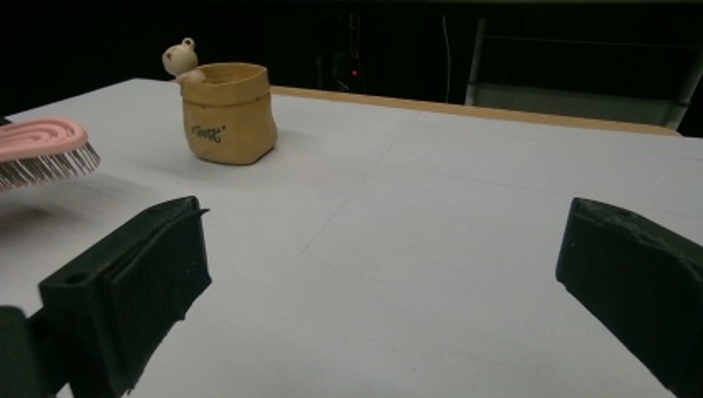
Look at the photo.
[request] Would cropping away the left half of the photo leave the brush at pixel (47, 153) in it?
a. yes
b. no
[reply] b
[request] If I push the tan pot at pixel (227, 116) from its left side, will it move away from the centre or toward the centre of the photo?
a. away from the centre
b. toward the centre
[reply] b
